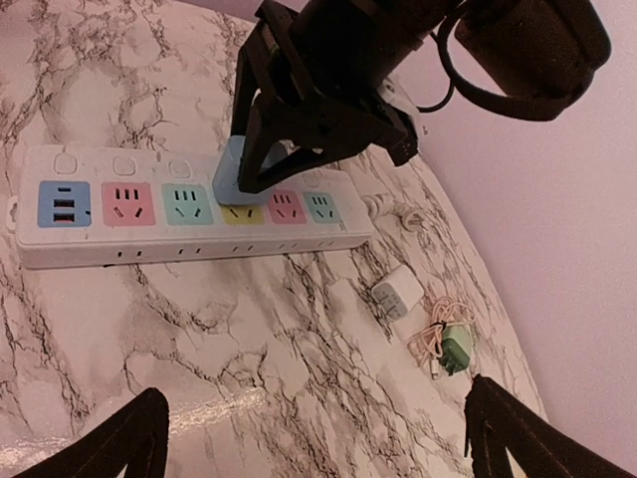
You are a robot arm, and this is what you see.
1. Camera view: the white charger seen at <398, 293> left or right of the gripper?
I'm going with right.
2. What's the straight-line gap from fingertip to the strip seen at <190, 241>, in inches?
About 5.9 in.
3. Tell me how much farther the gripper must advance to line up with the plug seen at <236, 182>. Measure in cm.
Looks like 15.3 cm.
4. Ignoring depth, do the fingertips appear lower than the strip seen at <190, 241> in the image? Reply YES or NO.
YES.
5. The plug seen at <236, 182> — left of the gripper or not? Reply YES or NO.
YES.
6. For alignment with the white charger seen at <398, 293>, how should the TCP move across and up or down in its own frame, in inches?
Move 3.3 in right and 3.8 in down.
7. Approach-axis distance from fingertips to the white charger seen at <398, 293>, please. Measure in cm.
19.6 cm.
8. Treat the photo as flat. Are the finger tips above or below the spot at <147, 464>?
The finger tips appear above the spot at <147, 464> in the photo.
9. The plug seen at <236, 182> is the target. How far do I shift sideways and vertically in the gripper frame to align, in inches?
Move the gripper 1.9 in left and 0.9 in up.
